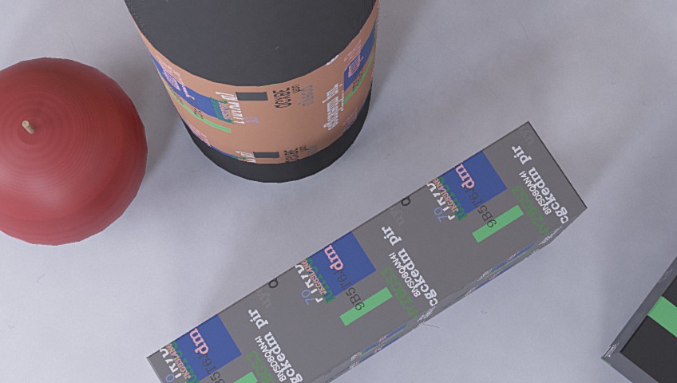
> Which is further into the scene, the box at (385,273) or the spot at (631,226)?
spot at (631,226)
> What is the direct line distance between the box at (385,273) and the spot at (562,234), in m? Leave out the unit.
0.122
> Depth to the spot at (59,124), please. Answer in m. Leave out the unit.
0.492
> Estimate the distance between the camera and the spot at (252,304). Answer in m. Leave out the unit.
0.464
